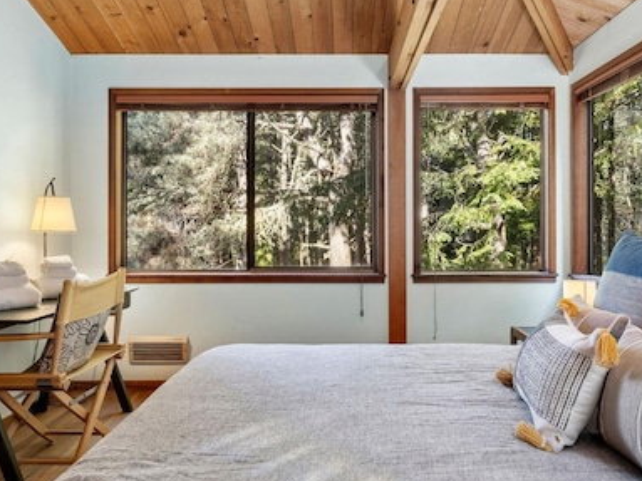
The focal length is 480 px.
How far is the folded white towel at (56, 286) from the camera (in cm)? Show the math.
Edges: (36, 282), (89, 279)
Physical span ≈ 29.3 cm
Span in the image = √((89 − 36)² + (282 − 279)²) = 53 px
Depth = focal length × physical span / span in the image = 480 × 29.3 / 53 = 265.4 cm
